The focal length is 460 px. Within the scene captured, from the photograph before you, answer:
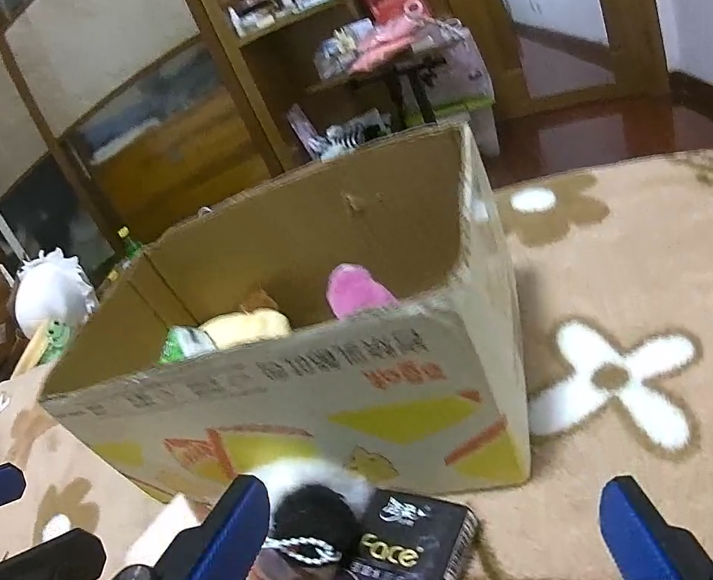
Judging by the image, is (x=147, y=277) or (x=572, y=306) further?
(x=147, y=277)

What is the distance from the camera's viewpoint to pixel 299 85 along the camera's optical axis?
4.592 ft

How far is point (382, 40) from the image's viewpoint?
1.005 metres

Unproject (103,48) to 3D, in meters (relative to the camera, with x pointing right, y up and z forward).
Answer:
(-0.785, 0.741, 1.113)

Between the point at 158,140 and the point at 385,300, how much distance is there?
1.432 meters

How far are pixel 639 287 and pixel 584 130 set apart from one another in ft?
5.160

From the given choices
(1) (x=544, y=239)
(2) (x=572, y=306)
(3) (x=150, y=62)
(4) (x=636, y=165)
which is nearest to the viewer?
(2) (x=572, y=306)

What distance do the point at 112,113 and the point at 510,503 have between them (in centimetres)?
161.9

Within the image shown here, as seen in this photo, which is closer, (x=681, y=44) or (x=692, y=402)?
(x=692, y=402)

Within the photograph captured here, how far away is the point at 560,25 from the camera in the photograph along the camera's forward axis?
1.529m

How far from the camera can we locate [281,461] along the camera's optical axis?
0.187m

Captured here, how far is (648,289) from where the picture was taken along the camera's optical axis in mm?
220

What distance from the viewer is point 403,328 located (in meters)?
0.128

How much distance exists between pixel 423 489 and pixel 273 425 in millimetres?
72

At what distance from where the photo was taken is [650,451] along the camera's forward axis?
0.153 metres

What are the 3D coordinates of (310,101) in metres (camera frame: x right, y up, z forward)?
(-0.166, 0.616, 1.433)

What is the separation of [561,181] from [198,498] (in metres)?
0.347

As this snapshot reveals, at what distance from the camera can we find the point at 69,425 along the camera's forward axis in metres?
0.218

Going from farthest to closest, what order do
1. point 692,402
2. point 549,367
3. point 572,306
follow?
1. point 572,306
2. point 549,367
3. point 692,402

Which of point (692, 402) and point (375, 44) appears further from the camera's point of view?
point (375, 44)

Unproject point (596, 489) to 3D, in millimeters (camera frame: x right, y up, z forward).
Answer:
(94, -78, 154)

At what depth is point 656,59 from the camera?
149.4 centimetres

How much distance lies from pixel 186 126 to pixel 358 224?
1306 mm
